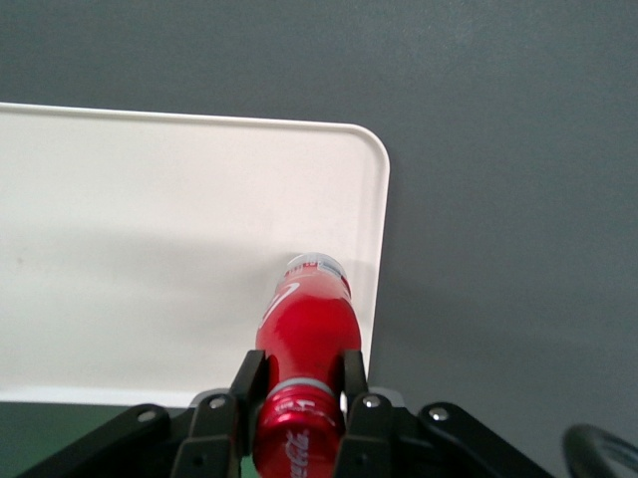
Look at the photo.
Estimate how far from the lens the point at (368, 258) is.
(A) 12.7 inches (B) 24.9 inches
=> (A) 12.7 inches
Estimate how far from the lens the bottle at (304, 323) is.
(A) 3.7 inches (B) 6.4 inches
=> (B) 6.4 inches
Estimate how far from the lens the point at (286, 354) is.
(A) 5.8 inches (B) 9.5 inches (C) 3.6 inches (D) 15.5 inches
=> (A) 5.8 inches
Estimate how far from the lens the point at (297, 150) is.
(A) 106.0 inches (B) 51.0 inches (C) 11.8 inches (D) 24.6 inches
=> (C) 11.8 inches
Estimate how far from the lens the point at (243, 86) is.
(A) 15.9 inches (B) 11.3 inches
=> (B) 11.3 inches
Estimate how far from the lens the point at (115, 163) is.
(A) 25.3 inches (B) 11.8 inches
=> (B) 11.8 inches
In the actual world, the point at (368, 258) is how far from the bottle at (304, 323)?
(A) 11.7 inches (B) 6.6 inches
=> (B) 6.6 inches
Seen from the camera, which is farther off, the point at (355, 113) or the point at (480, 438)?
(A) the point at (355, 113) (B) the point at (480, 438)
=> (A) the point at (355, 113)
